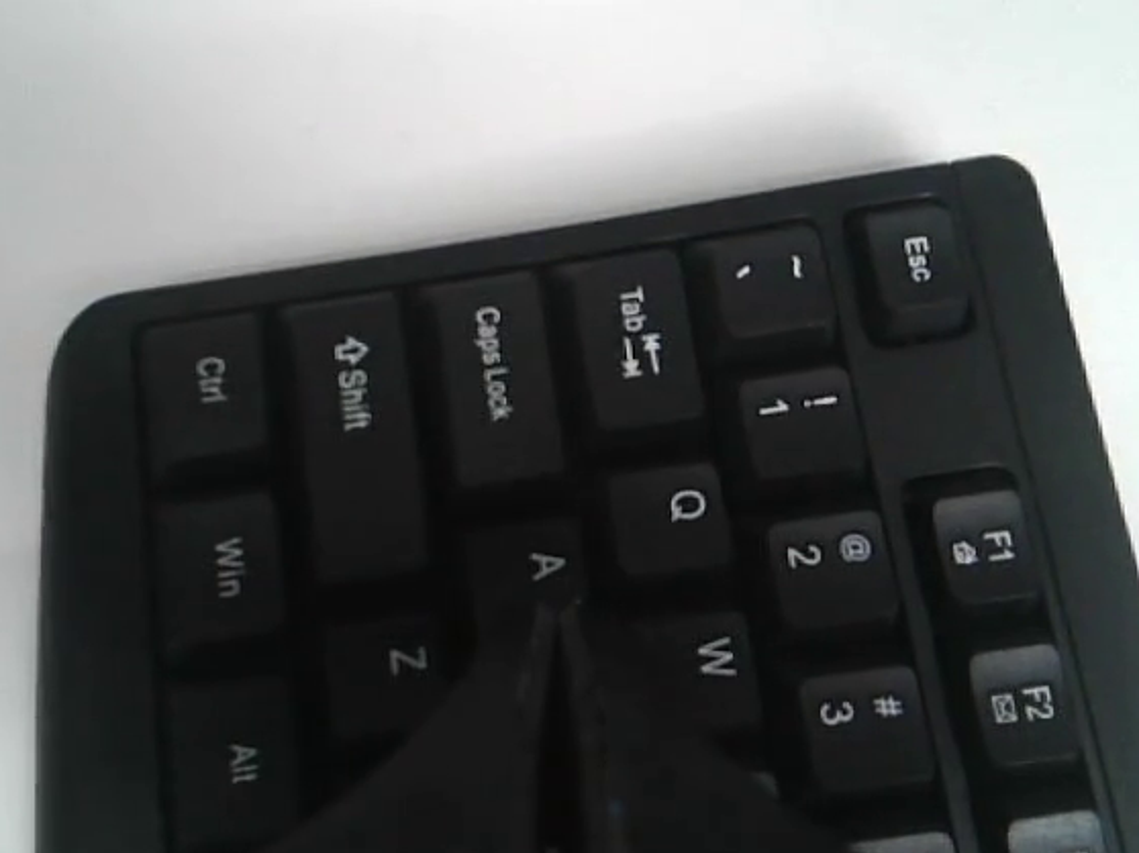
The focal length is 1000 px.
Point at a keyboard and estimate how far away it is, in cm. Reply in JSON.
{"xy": [778, 427], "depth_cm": 13.0}
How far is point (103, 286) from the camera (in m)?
0.154
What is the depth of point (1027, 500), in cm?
12.8
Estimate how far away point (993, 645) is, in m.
0.124
